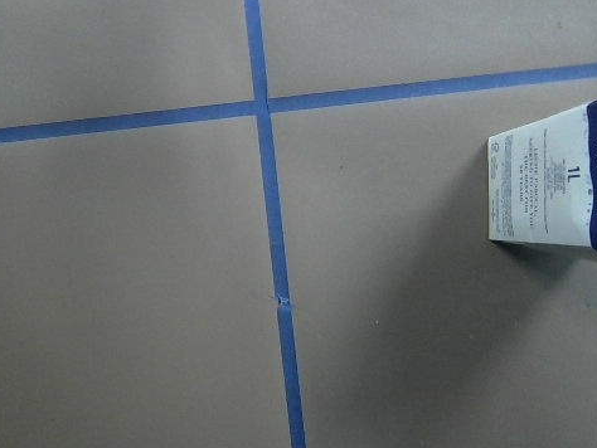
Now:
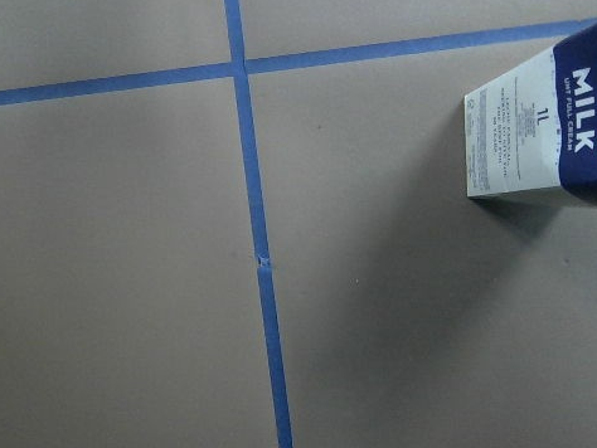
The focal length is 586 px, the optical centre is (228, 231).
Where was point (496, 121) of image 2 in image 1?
[523, 170]
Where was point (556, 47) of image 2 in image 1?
[589, 106]
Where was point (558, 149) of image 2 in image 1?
[589, 209]
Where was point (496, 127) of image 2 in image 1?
[523, 176]
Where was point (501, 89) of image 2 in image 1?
[529, 139]
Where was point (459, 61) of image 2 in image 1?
[483, 102]
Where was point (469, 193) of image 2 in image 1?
[491, 236]
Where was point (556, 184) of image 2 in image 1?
[586, 244]
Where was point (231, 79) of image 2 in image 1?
[253, 118]
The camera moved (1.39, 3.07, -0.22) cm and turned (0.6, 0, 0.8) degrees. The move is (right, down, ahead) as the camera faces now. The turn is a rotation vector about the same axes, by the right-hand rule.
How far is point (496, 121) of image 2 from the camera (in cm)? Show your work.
Match in image 1: (523, 170)
Lens distortion: small
With the camera's turn undone = (523, 170) rotated by (-0.6, 0, -0.8) degrees = (522, 172)
Parallax in y = 172 - 121 = 51 px
Pixels from centre = 172 - 231 = -59 px
Depth = (focal length * move down - pixels from centre * move ahead) / parallax = (586 * 3.07 - (-59) * (-0.22)) / 51 = (1799.02 - 12.98) / 51 = 1786.04 / 51 = 35.0 cm
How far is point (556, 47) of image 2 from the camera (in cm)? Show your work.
Match in image 1: (589, 106)
Lens distortion: small
With the camera's turn undone = (589, 106) rotated by (-0.6, 0, -0.8) degrees = (586, 107)
Parallax in y = 107 - 47 = 60 px
Pixels from centre = 107 - 231 = -124 px
Depth = (focal length * move down - pixels from centre * move ahead) / parallax = (586 * 3.07 - (-124) * (-0.22)) / 60 = (1799.02 - 27.28) / 60 = 1771.74 / 60 = 29.5 cm
